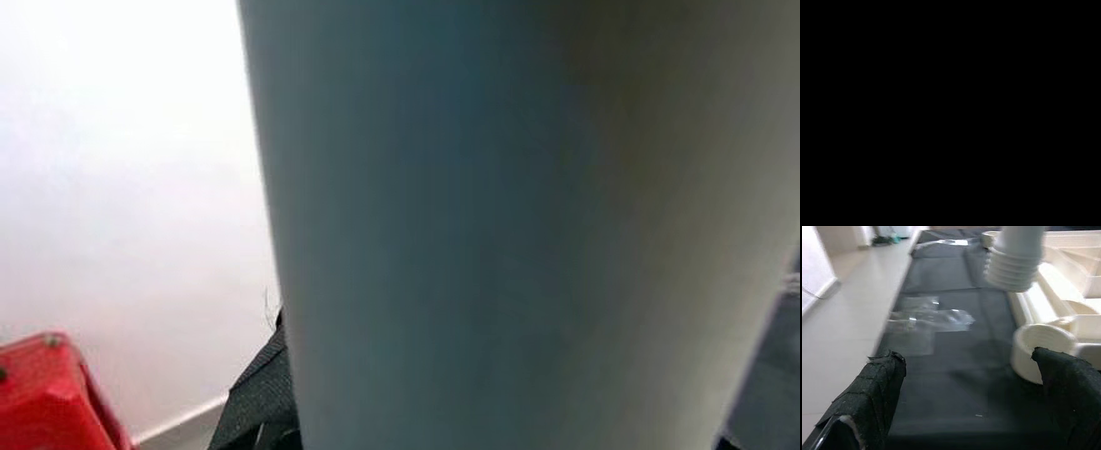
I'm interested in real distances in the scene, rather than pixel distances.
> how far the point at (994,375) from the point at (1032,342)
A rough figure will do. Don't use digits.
fifty-one millimetres
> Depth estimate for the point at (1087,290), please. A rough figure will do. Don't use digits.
three hundred fifteen millimetres
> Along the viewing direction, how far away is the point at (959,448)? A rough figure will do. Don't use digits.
one hundred sixty-three millimetres
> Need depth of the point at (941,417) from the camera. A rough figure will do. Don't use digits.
one hundred seventy-six millimetres
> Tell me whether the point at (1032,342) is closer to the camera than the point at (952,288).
yes
